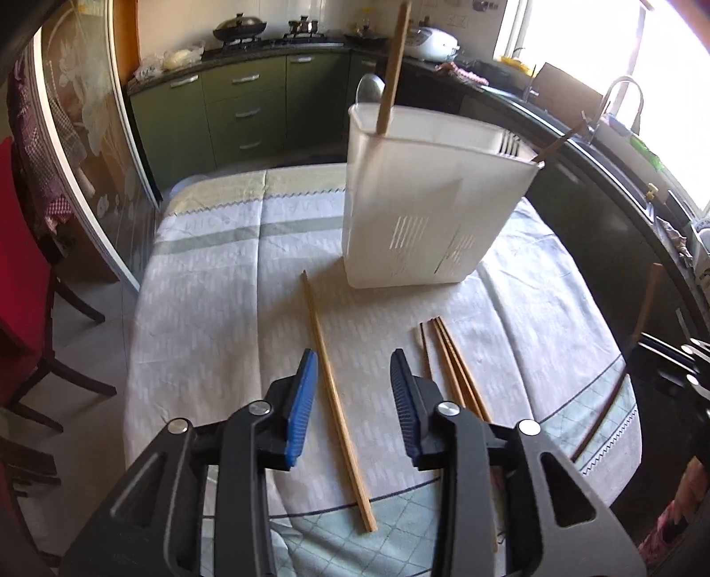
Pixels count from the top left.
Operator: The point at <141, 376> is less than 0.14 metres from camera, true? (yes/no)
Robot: No.
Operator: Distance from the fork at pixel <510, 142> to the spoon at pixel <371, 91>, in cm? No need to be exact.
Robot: 12 centimetres.
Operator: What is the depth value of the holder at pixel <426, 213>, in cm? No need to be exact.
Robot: 19 centimetres.
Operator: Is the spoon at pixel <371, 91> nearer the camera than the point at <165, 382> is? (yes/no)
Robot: Yes.
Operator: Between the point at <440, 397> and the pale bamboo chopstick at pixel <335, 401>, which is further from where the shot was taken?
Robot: The pale bamboo chopstick at pixel <335, 401>.
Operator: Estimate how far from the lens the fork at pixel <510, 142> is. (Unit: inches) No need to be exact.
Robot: 7 inches.
